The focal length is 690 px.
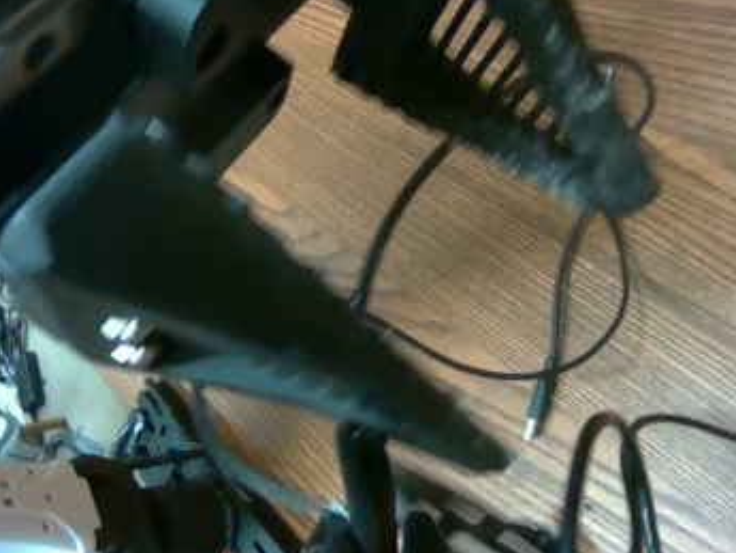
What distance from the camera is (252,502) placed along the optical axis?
0.532m

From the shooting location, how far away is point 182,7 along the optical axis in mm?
94

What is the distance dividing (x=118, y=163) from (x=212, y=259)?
1.6 centimetres

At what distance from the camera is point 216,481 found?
1.777 feet

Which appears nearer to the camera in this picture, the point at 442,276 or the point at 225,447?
the point at 442,276

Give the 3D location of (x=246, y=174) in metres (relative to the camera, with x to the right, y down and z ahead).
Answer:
(-0.104, -0.088, 0.605)

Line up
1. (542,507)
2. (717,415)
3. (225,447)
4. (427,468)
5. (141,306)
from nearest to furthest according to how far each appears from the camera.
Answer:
(141,306) < (717,415) < (542,507) < (427,468) < (225,447)

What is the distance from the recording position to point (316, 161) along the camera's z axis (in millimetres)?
553

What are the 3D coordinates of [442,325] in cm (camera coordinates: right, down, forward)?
(5.0, 3.3, 45.9)

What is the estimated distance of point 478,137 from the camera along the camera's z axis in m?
0.152

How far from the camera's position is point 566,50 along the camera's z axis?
122mm

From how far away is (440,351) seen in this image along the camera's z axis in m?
0.458

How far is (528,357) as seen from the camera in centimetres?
41.8

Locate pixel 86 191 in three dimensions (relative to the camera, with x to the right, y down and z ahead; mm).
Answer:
(-32, -10, 81)

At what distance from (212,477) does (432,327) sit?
220 millimetres

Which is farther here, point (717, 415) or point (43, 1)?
point (717, 415)

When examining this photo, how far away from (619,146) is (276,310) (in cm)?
7.6

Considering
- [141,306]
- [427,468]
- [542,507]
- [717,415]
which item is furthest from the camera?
[427,468]

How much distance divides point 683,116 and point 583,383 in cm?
15.9

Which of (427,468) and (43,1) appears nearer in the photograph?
(43,1)

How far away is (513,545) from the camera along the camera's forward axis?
0.407 meters

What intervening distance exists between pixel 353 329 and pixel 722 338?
31.3 cm

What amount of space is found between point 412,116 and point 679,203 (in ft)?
0.870
